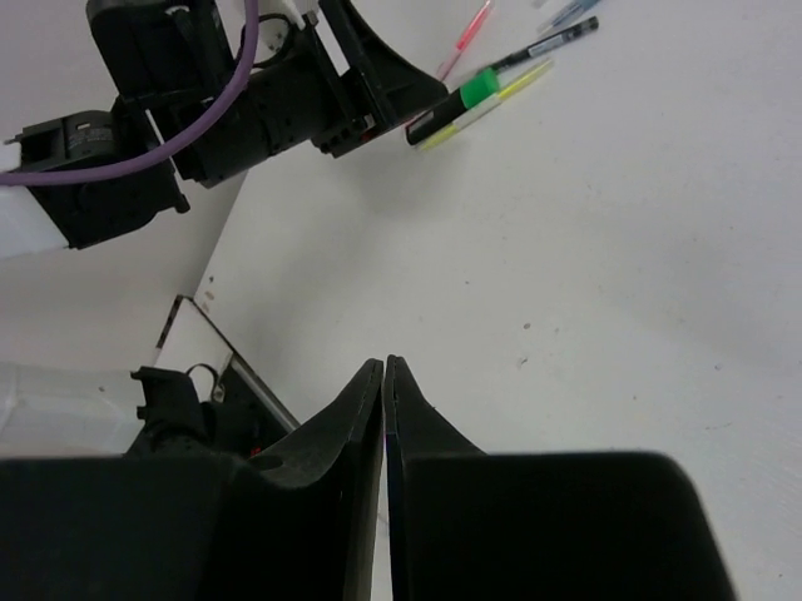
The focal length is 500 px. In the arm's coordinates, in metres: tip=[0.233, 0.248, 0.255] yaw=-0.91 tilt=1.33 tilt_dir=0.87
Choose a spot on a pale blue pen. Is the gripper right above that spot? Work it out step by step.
Pale blue pen: pixel (555, 21)
Where the gripper would land: (635, 435)
Error right in the picture ≈ 0.004 m
Error up in the picture ≈ 0.342 m
Picture right, in the arm's axes = (cos(yaw), sin(yaw)) = (cos(-0.91), sin(-0.91)) = (0.614, -0.790)
Picture up, in the arm's axes = (-sin(yaw), cos(yaw)) = (0.790, 0.614)
Move = error right * picture right + error up * picture up = 0.004 * (0.614, -0.790) + 0.342 * (0.790, 0.614) = (0.273, 0.207) m
Goal = tip + move = (0.233, 0.248) + (0.273, 0.207) = (0.506, 0.455) m
Distance to move = sqrt(0.273^2 + 0.207^2) = 0.343 m
Lined up (within 0.02 m)? 0.343 >= 0.02, so no
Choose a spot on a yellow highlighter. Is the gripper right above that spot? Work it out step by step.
Yellow highlighter: pixel (544, 65)
Where the gripper would land: (635, 435)
Error right in the picture ≈ -0.013 m
Error up in the picture ≈ 0.305 m
Picture right, in the arm's axes = (cos(yaw), sin(yaw)) = (cos(-0.91), sin(-0.91)) = (0.614, -0.790)
Picture up, in the arm's axes = (-sin(yaw), cos(yaw)) = (0.790, 0.614)
Move = error right * picture right + error up * picture up = -0.013 * (0.614, -0.790) + 0.305 * (0.790, 0.614) = (0.233, 0.198) m
Goal = tip + move = (0.233, 0.248) + (0.233, 0.198) = (0.466, 0.446) m
Distance to move = sqrt(0.233^2 + 0.198^2) = 0.306 m
Lined up (within 0.02 m)? 0.306 >= 0.02, so no
